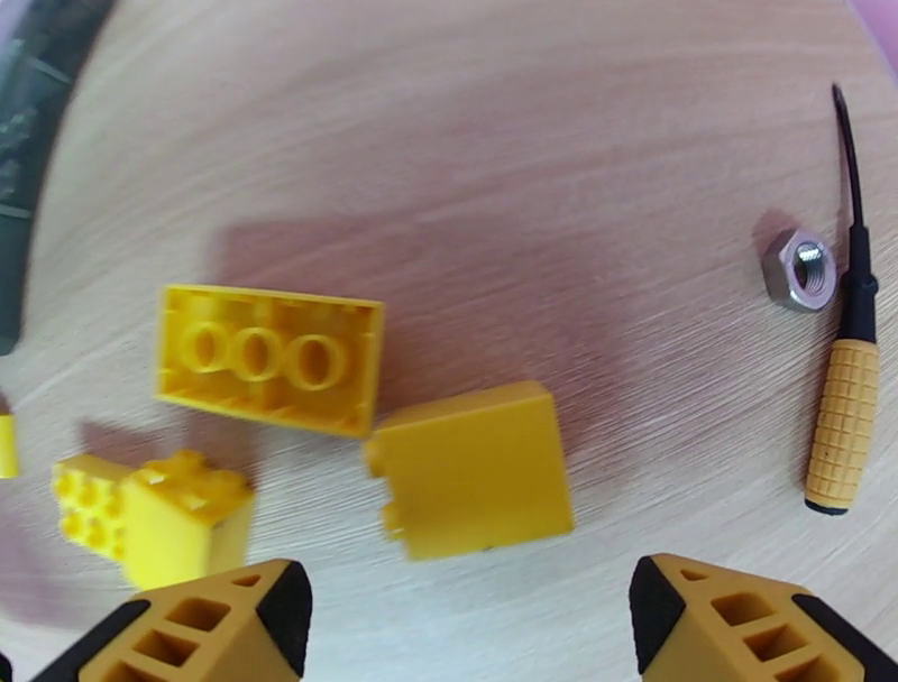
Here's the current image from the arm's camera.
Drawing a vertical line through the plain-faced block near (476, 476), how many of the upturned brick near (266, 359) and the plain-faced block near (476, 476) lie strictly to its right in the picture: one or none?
none
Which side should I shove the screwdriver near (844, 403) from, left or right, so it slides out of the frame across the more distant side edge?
right
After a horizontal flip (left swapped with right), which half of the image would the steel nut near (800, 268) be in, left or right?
left
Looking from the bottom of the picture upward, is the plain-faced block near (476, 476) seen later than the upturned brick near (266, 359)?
no
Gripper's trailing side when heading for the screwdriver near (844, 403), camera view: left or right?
left
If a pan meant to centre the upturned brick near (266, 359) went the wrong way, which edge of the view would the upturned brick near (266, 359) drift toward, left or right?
left
